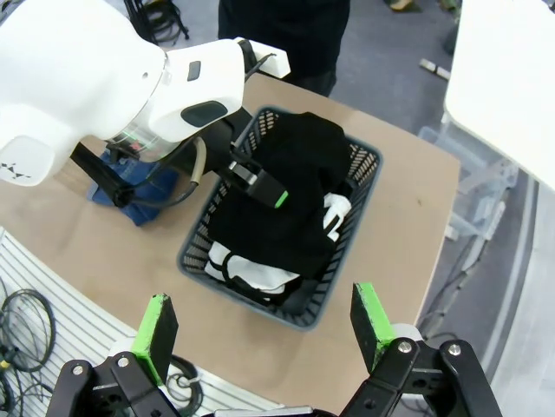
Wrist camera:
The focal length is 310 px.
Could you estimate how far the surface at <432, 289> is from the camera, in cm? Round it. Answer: About 143 centimeters.
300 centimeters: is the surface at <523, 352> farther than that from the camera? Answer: No.
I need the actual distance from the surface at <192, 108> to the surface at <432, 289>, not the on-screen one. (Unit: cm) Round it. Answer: About 156 centimeters.
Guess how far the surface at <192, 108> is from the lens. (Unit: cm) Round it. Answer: About 20 centimeters.
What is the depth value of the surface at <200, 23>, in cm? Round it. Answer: About 180 centimeters.
